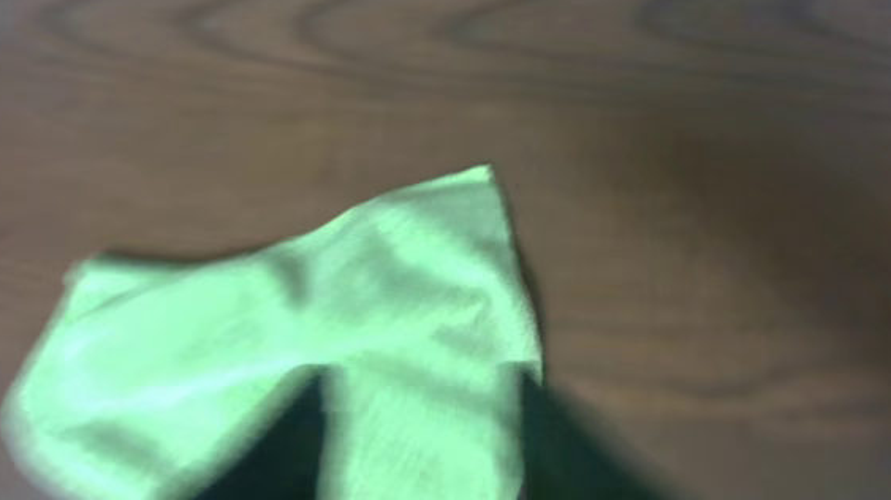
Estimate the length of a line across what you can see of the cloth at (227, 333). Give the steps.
Real size ≈ 31.2 cm
Endpoints: (45, 333), (535, 333)
Size in pixels = 535 - 45 = 490 px
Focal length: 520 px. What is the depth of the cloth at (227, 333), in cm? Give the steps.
Distance = focal length · real size / size in pixels = 520 · 31.2 / 490 = 33.1 cm
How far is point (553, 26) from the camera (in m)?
0.35
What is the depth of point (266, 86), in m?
0.36
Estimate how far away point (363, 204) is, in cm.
33.3
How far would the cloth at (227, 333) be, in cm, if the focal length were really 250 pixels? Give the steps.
Distance = focal length · real size / size in pixels = 250 · 31.2 / 490 = 15.9 cm
